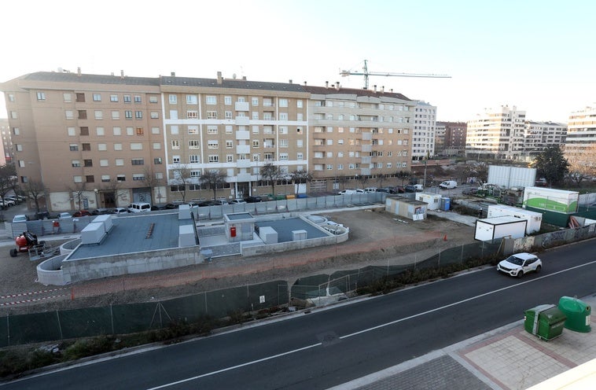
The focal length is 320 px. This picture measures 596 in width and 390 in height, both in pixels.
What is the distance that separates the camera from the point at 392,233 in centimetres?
2984

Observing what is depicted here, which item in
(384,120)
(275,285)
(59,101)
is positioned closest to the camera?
(275,285)

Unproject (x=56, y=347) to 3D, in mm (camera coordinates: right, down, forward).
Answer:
(-9715, 6114, 13039)

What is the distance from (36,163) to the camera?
4244 cm

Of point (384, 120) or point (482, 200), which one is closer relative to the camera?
point (482, 200)

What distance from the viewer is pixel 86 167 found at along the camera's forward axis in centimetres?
4206

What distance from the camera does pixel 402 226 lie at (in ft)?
106

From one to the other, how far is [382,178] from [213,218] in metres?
35.0

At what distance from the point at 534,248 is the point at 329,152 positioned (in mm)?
35633

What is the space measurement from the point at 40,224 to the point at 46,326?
71.6 ft

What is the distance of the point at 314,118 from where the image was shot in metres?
53.8

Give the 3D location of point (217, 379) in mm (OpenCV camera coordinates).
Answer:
(-2751, 6295, 11078)

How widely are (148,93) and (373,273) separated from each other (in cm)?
3940

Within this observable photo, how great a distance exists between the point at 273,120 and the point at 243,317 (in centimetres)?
3967

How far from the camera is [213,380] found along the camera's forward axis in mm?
11023

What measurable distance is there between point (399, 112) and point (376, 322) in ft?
178

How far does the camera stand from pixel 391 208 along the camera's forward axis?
126 ft

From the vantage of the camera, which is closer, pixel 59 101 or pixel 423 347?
pixel 423 347

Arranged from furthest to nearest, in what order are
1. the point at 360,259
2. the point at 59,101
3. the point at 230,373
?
the point at 59,101 → the point at 360,259 → the point at 230,373

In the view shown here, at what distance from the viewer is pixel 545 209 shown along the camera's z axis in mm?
33156

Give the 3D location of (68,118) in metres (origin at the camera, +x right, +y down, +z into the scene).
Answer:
(-28.89, -9.66, 40.91)

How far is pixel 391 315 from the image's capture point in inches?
593

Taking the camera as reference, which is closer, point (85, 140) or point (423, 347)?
point (423, 347)
